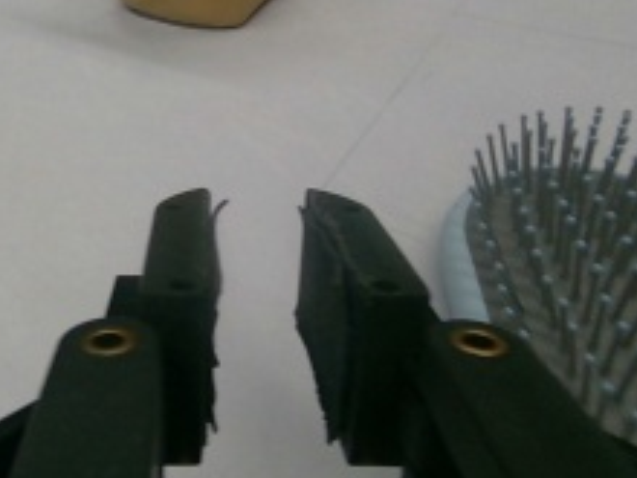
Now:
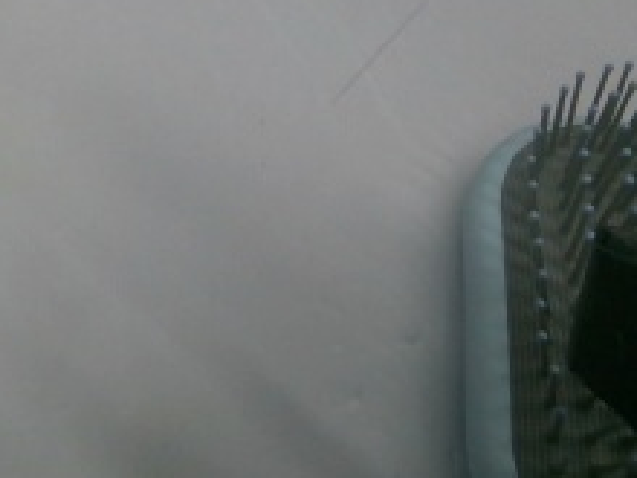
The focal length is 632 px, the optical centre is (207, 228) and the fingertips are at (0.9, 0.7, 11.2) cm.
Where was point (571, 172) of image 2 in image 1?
[514, 206]
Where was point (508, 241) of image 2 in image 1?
[477, 265]
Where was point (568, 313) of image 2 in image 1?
[541, 308]
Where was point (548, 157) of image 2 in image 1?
[494, 197]
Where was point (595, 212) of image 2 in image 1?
[538, 230]
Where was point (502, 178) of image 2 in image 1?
[463, 219]
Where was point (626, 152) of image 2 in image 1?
[553, 183]
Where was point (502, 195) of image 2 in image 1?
[466, 232]
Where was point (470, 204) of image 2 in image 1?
[444, 245]
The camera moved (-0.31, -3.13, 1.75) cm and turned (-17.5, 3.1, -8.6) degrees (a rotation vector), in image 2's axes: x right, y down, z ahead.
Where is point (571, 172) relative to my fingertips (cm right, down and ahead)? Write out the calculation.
In image 1: (514, 206)
Lens distortion: small
Without the rotation = (514, 206) rotated by (17.5, -3.1, 8.6) degrees = (501, 54)
Shift in y = 54 - 172 = -118 px
Pixels from centre = 54 - 228 = -174 px
Depth = (focal length × move down - pixels from centre × move ahead) / shift = (632 × (-3.13) - (-174) × 1.75) / (-118) = (-1978.16 - (-304.5)) / (-118) = -1673.66 / (-118) = 14.2 cm
Right of the camera = (x - centre x) × depth / focal length = (571 - 207) × 14.2 / 632 = 8.2 cm
Down from the camera = (y - centre y) × depth / focal length = (172 - 228) × 14.2 / 632 = -1.3 cm
From the fingertips = (right, down, depth) - fingertips = (8.2, -1.3, 14.2) - (0.9, 0.7, 11.2) = (7.3, -2.0, 3.0) cm
Is that point where the fingertips would close? no
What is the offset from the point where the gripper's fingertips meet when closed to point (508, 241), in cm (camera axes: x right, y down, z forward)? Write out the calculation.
In image 1: (477, 265)
Lens distortion: small
Without the rotation = (477, 265) rotated by (17.5, -3.1, 8.6) degrees = (448, 109)
Shift in y = 109 - 241 = -132 px
Pixels from centre = 109 - 228 = -119 px
Depth = (focal length × move down - pixels from centre × move ahead) / shift = (632 × (-3.13) - (-119) × 1.75) / (-132) = (-1978.16 - (-208.25)) / (-132) = -1769.91 / (-132) = 13.4 cm
Right of the camera = (x - centre x) × depth / focal length = (508 - 207) × 13.4 / 632 = 6.4 cm
Down from the camera = (y - centre y) × depth / focal length = (241 - 228) × 13.4 / 632 = 0.3 cm
From the fingertips = (right, down, depth) - fingertips = (6.4, 0.3, 13.4) - (0.9, 0.7, 11.2) = (5.5, -0.4, 2.2) cm
Is that point where the fingertips would close? no
